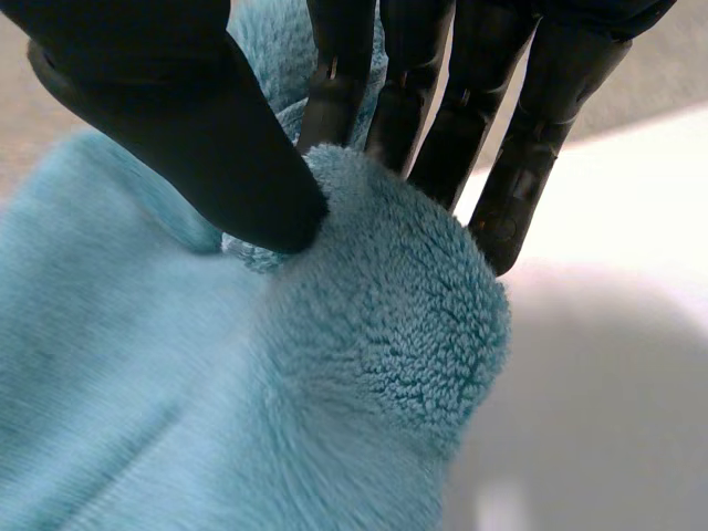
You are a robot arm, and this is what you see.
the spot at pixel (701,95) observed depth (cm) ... 45.9
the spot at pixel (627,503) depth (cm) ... 24.4
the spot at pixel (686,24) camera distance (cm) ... 43.8
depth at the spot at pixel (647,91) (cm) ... 46.6
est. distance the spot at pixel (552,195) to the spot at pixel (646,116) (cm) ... 18.7
